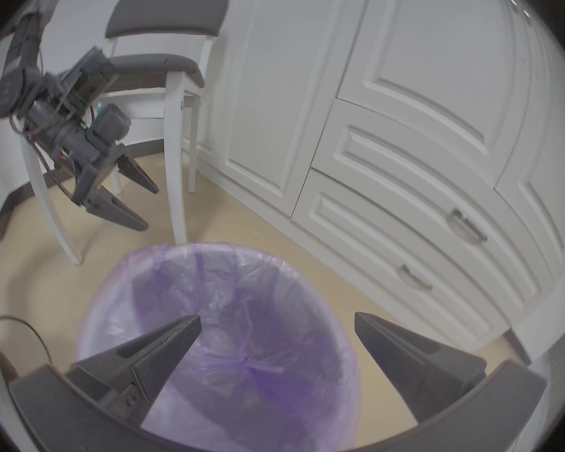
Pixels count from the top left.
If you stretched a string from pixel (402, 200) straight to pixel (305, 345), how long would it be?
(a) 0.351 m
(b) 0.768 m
a

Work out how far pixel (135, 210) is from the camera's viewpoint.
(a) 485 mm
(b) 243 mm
a

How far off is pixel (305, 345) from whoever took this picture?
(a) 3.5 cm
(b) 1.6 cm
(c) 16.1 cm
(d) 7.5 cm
c

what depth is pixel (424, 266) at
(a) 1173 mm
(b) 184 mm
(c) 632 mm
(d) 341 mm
d

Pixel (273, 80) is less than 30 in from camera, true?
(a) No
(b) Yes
b

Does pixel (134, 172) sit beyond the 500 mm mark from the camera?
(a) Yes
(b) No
b

